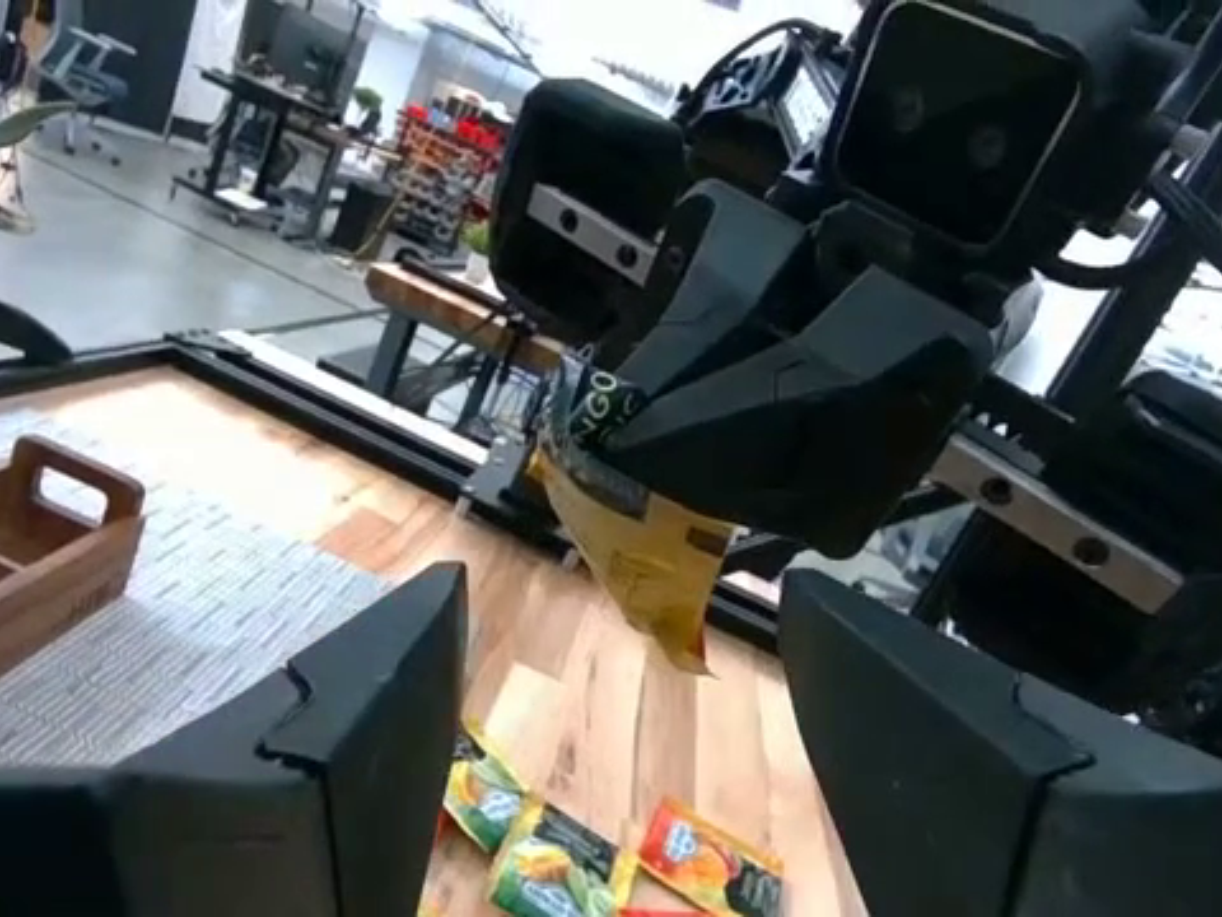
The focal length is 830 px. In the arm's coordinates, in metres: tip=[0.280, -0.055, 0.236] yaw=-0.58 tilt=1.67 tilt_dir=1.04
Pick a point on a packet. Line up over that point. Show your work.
Packet: at (642, 541)
Going straight down, the gripper lands: below the picture
Error right in the picture ≈ 0.003 m
Error up in the picture ≈ 0.030 m
Picture right, in the arm's axes = (cos(yaw), sin(yaw)) = (cos(-0.58), sin(-0.58)) = (0.836, -0.548)
Picture up, in the arm's axes = (-sin(yaw), cos(yaw)) = (0.548, 0.836)
Move = error right × picture right + error up × picture up = 0.003 × (0.836, -0.548) + 0.030 × (0.548, 0.836) = (0.019, 0.023) m
Target = tip + move = (0.280, -0.055) + (0.019, 0.023) = (0.299, -0.032) m
Distance to move = √(0.019² + 0.023²) = 0.030 m
Lined up already (within 0.02 m)? 0.030 ≥ 0.02, so no
